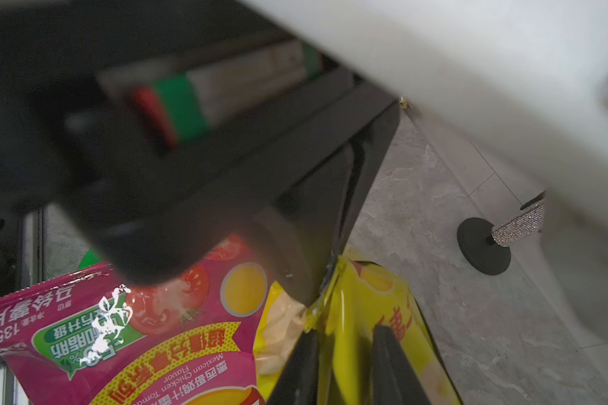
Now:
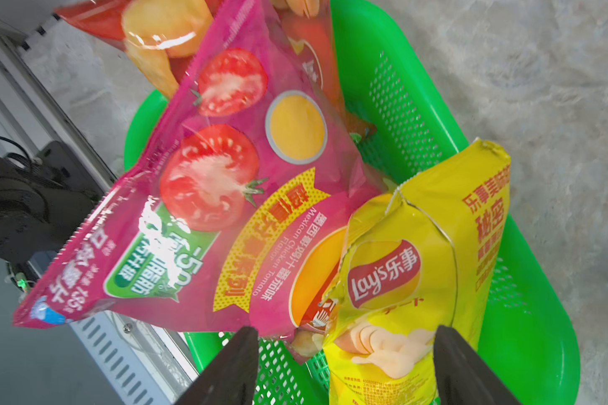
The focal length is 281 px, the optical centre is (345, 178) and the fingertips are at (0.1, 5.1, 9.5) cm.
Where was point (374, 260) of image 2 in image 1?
out of view
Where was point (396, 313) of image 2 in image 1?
out of view
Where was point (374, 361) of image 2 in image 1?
out of view
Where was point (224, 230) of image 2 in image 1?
[149, 336]
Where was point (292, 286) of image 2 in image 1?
out of view
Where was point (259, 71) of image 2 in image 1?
[241, 243]
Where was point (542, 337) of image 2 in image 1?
out of view
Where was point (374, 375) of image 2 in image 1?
out of view
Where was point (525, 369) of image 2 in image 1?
out of view
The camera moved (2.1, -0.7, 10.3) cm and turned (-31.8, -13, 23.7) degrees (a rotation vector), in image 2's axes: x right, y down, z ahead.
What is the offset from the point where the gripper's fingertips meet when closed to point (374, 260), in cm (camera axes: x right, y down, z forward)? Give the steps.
Same point in image 1: out of view, so can't triangulate
Estimated depth ≈ 14.4 cm
Right of the camera ≈ 1.5 cm
Down from the camera ≈ 3.9 cm
From the fingertips = (right, down, depth) - fingertips = (1.5, 3.9, 14.4) - (0.1, 5.1, 9.5) = (1.4, -1.2, 4.9) cm
Between the fingers? no
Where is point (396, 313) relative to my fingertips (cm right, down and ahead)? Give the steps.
Same point in image 1: out of view, so can't triangulate
Estimated depth ≈ 14.6 cm
Right of the camera ≈ 2.6 cm
Down from the camera ≈ 6.5 cm
From the fingertips = (right, down, depth) - fingertips = (2.6, 6.5, 14.6) - (0.1, 5.1, 9.5) = (2.5, 1.4, 5.1) cm
Between the fingers? no
